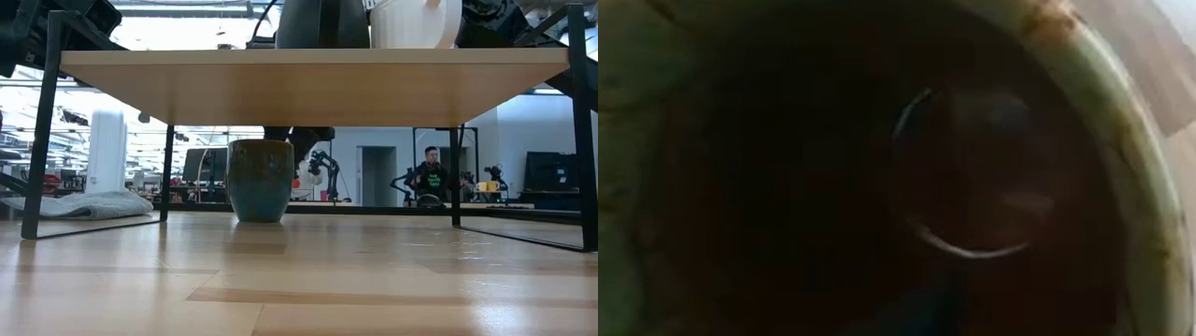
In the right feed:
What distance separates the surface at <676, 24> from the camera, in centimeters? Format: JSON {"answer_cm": 10.3}
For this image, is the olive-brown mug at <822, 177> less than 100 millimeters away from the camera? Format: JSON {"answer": false}
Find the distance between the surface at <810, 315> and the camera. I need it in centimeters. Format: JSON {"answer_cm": 14.8}
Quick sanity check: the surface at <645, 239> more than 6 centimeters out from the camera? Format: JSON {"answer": true}
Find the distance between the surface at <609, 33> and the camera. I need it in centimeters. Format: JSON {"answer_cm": 9.6}
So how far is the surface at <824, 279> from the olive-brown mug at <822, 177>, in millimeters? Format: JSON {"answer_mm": 26}
